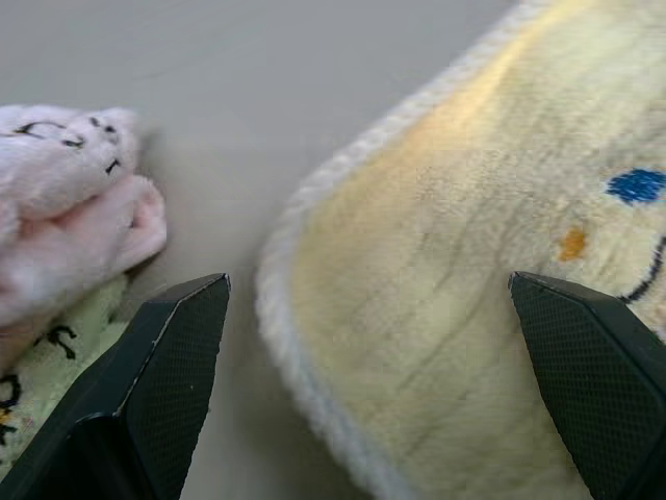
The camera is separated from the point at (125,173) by 0.154 m.
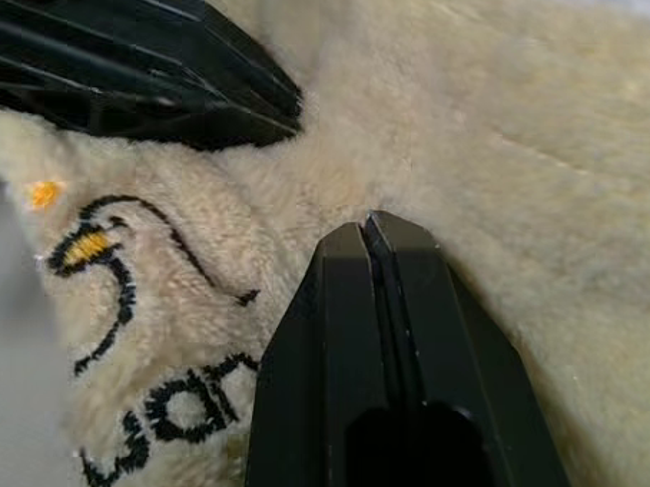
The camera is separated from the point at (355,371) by 0.062 m.
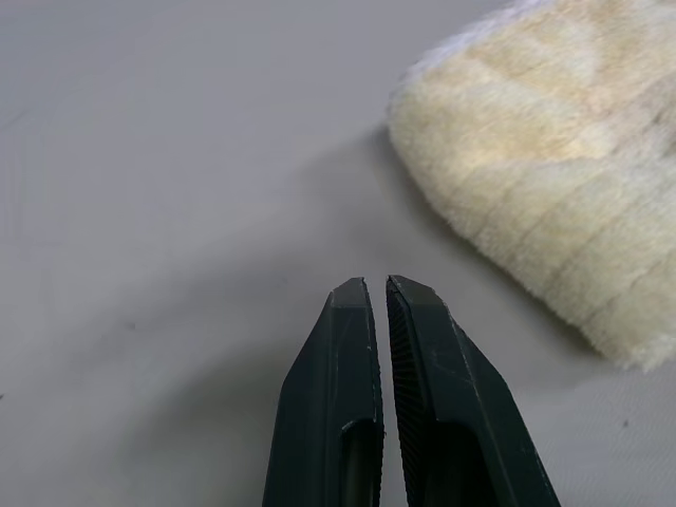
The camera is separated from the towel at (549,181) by 0.114 m.
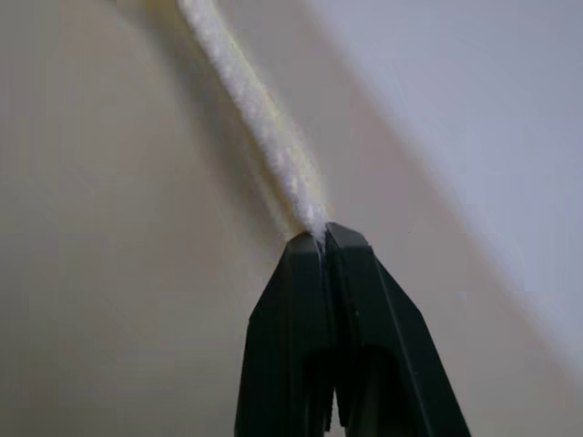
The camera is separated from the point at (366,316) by 0.061 m.
